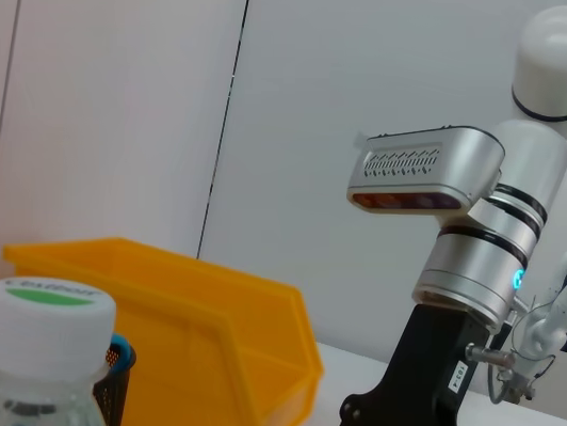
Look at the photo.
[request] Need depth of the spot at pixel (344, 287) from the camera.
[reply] 84.9 cm
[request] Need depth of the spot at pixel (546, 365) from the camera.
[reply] 189.0 cm
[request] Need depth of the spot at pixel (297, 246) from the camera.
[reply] 86.7 cm
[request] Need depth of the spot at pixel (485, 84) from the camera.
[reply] 79.3 cm
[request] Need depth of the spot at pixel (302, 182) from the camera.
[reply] 86.3 cm
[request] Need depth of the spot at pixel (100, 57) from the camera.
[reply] 61.7 cm
